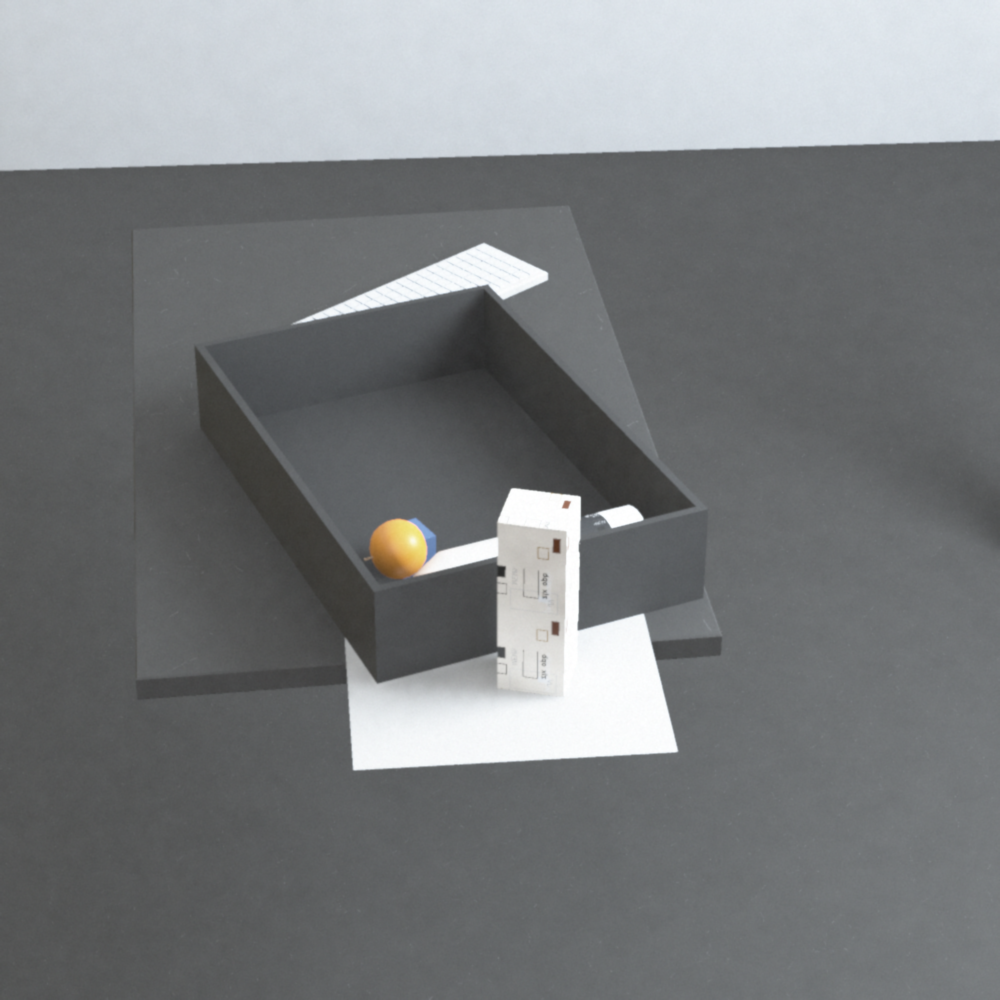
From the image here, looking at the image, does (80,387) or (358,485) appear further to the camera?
(80,387)

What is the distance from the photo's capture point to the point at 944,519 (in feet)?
13.861

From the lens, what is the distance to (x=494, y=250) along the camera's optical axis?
353.3cm

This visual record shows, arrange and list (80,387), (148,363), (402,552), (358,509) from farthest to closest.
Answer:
1. (80,387)
2. (148,363)
3. (358,509)
4. (402,552)

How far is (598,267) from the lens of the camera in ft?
16.501

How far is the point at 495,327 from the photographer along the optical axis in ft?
10.500

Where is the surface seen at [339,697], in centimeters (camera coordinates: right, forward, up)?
(-24.6, 379.4, -30.2)

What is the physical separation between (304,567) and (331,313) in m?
0.623

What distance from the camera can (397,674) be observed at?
268.5 centimetres

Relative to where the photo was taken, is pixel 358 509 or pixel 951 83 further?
pixel 951 83

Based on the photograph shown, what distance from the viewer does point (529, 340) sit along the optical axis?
10.182 feet

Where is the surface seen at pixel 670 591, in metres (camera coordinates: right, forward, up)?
(0.192, 2.793, -0.103)

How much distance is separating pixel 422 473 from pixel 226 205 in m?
2.361

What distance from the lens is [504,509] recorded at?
8.461 feet

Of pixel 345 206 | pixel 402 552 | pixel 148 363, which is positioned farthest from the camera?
pixel 345 206

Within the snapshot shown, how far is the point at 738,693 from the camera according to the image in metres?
3.804

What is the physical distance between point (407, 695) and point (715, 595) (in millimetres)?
1441

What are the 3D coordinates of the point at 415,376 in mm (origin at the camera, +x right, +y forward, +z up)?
(-110, 3230, 161)

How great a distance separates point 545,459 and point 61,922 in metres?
0.947

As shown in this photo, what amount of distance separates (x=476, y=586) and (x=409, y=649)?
10.0cm

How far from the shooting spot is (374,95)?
5.398 metres

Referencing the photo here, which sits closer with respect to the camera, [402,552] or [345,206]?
[402,552]

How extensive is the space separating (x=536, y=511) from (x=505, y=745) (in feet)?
0.810
